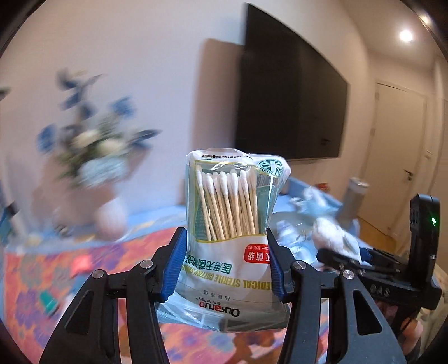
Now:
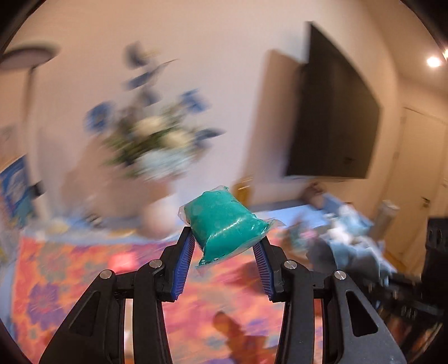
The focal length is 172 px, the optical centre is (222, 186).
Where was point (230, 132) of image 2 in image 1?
[168, 130]
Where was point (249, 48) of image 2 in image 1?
[180, 43]
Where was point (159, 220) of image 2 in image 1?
[108, 223]
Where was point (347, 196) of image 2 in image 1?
[320, 177]
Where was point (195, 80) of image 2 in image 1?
[127, 87]
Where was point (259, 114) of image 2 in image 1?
[197, 107]
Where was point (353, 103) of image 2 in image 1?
[308, 80]
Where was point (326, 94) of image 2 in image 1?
[271, 75]
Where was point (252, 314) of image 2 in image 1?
hidden
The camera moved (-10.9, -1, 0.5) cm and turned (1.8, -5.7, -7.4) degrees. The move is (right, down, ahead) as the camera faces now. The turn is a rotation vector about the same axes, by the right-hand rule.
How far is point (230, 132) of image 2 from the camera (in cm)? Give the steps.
Match in image 1: (168, 130)
Lens distortion: too large to triangulate
Depth by eye ≈ 47.6 cm
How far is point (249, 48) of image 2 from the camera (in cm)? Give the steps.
Match in image 1: (180, 43)
Lens distortion: too large to triangulate
Depth by eye ≈ 37.0 cm
